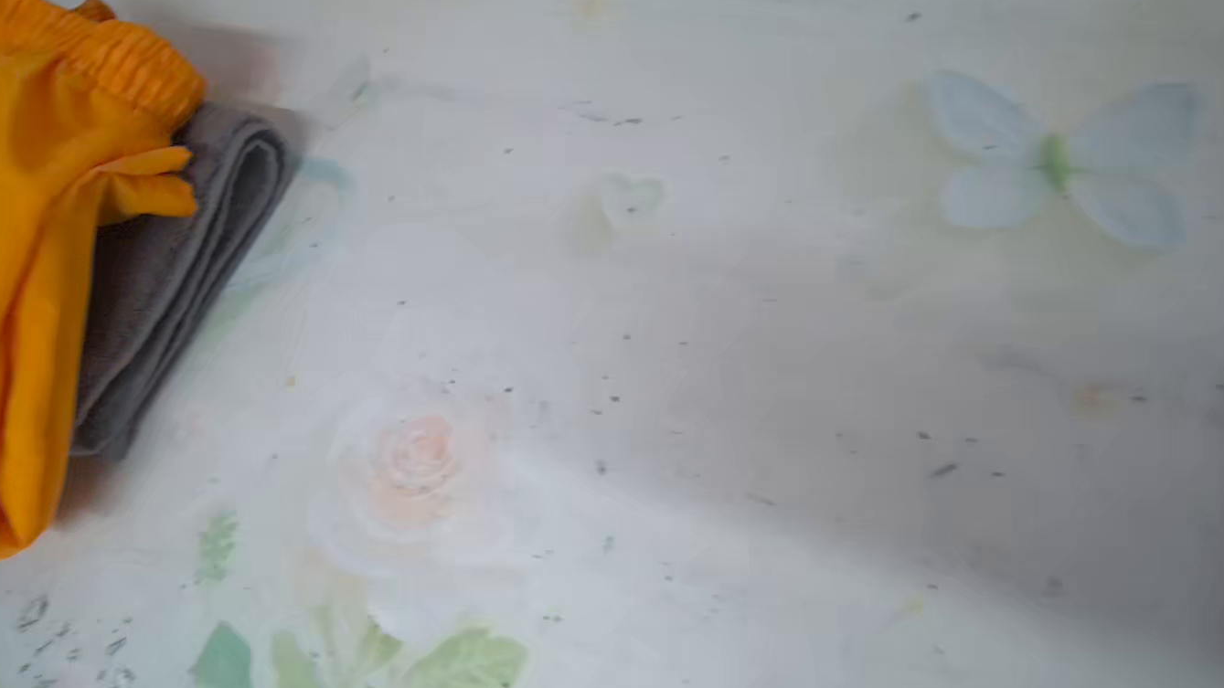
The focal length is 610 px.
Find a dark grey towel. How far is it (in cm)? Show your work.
Position in the image: (166, 262)
Endpoints: (77, 399), (250, 115)
Apparent size = √((250 − 77)² + (399 − 115)²) = 333 px
Physical size ≈ 16.8 cm
Depth = focal length × physical size / apparent size = 610 × 16.8 / 333 = 30.8 cm
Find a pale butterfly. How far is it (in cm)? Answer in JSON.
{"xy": [1099, 167], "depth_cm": 26.3}
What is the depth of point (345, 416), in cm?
30.8
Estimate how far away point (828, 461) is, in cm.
24.8
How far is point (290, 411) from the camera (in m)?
0.317
